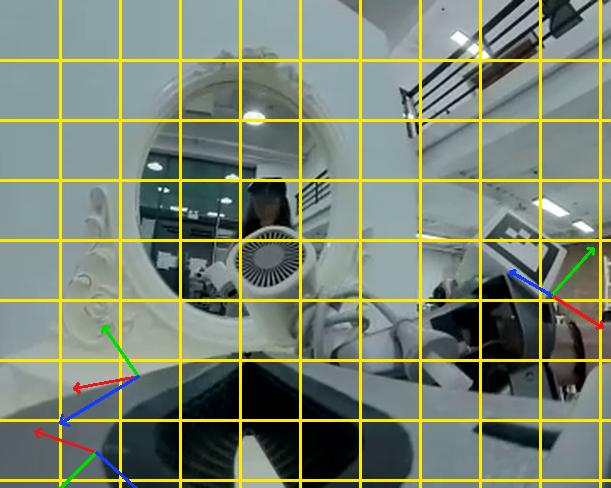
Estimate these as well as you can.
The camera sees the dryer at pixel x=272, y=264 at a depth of 7.0 inches.
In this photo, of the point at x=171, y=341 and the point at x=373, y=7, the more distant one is the point at x=373, y=7.
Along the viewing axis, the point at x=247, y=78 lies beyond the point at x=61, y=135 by 8.1 inches.
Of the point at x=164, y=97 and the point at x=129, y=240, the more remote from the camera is the point at x=164, y=97.
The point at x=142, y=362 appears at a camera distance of 14.7 inches.
